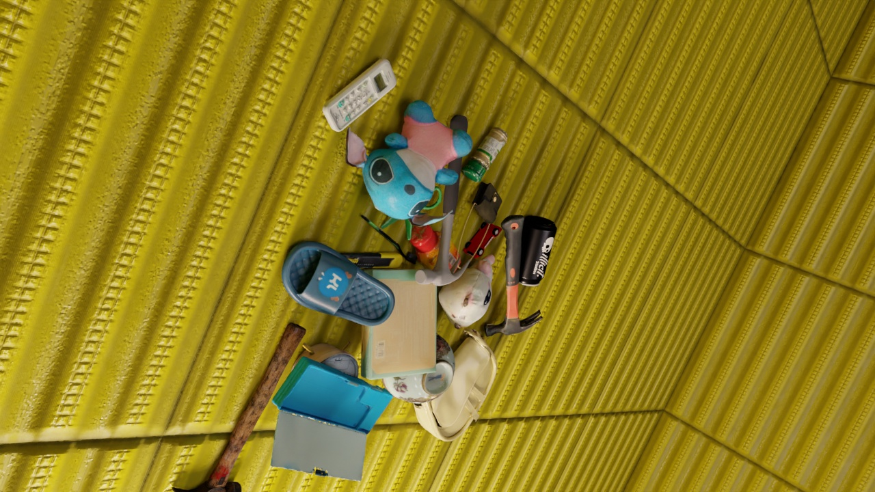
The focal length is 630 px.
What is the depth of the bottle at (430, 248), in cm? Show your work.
Opposite edges: (413, 248), (457, 248)
Physical size: about 8.4 cm
Apparent size = 457 - 413 = 44 px
Distance from the camera = focal length * physical size / apparent size = 630 * 8.4 / 44 = 120.3 cm
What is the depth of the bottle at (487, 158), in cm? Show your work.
Opposite edges: (501, 128), (468, 178)
Physical size: about 11.5 cm
Apparent size = sqrt((501 - 468)^2 + (178 - 128)^2) = 60 px
Distance from the camera = focal length * physical size / apparent size = 630 * 11.5 / 60 = 120.8 cm
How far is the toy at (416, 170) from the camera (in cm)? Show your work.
Opposite edges: (345, 148), (472, 148)
Physical size: about 20.7 cm
Apparent size = 472 - 345 = 127 px
Distance from the camera = focal length * physical size / apparent size = 630 * 20.7 / 127 = 102.7 cm
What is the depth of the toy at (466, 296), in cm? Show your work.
Opposite edges: (438, 300), (494, 258)
Physical size: about 14.5 cm
Apparent size = sqrt((494 - 438)^2 + (300 - 258)^2) = 70 px
Distance from the camera = focal length * physical size / apparent size = 630 * 14.5 / 70 = 130.5 cm
